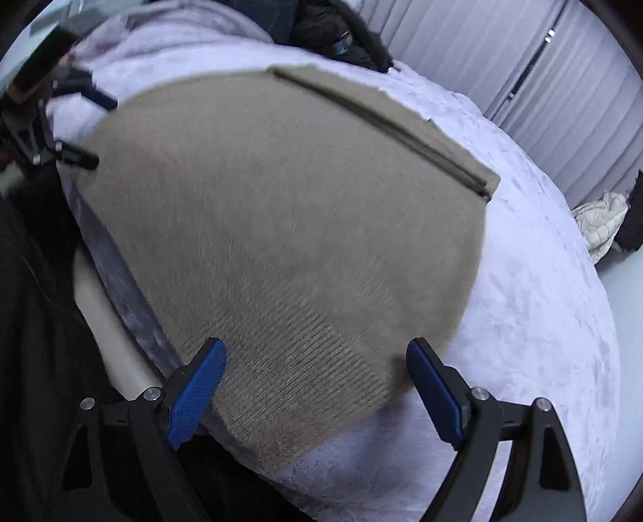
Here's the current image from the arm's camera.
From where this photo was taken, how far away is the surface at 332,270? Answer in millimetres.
131 mm
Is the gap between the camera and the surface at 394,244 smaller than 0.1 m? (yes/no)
No
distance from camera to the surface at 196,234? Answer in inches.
4.8 in
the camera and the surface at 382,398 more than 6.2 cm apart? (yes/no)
Yes
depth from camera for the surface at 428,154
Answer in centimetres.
29.0 cm
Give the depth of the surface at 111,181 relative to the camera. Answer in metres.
0.124 m
